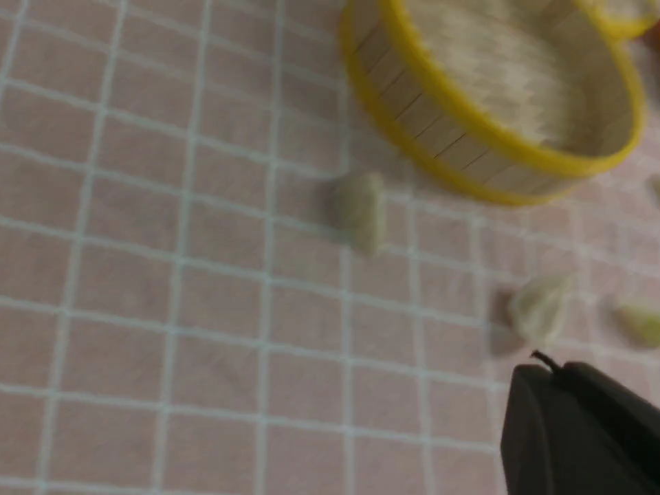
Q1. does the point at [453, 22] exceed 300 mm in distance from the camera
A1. yes

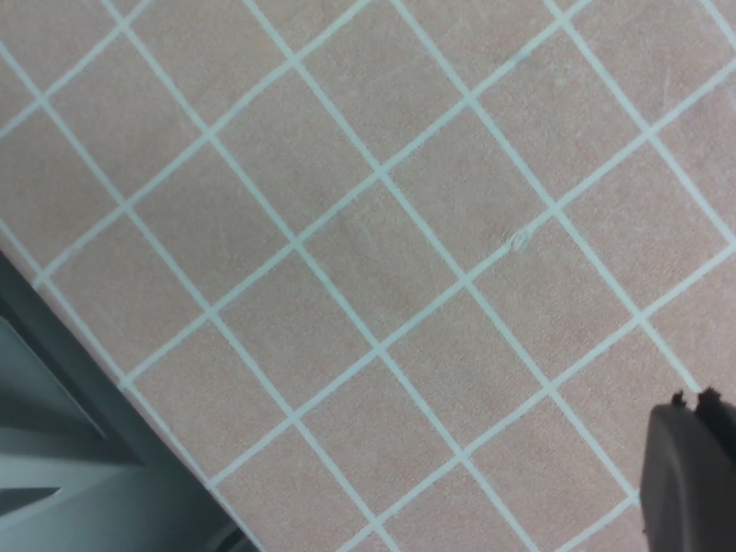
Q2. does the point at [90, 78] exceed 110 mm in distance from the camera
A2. yes

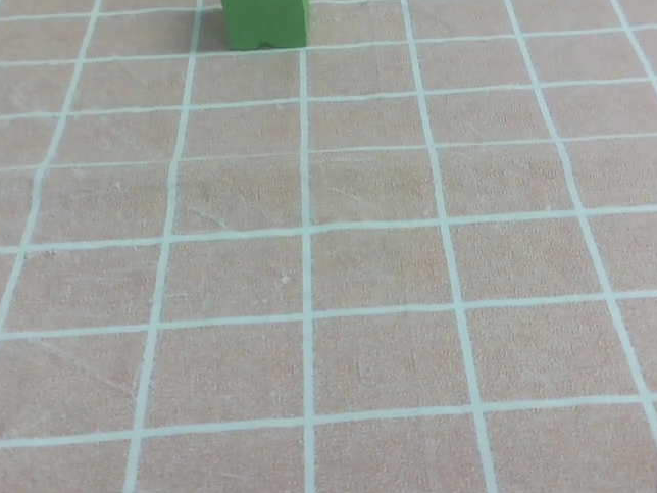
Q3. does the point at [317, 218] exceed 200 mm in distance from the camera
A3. yes

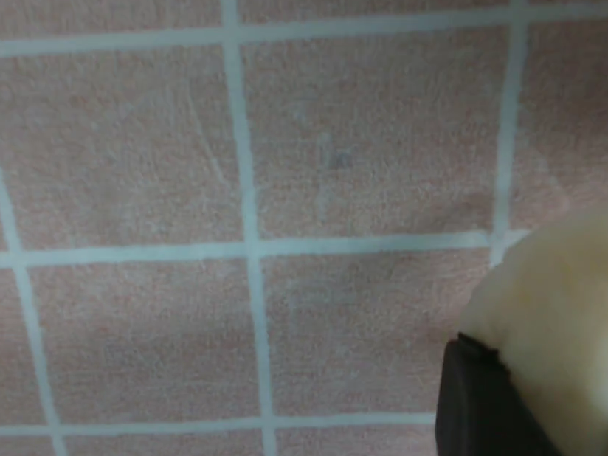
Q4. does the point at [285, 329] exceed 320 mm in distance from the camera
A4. no

